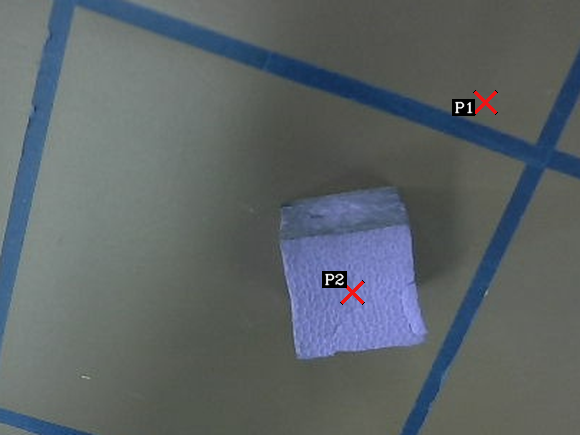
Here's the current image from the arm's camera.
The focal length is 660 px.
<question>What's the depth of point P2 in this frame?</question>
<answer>about 28.3 cm</answer>
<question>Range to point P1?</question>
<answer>about 31.0 cm</answer>
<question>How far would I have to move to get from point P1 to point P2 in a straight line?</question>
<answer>about 11.0 cm</answer>
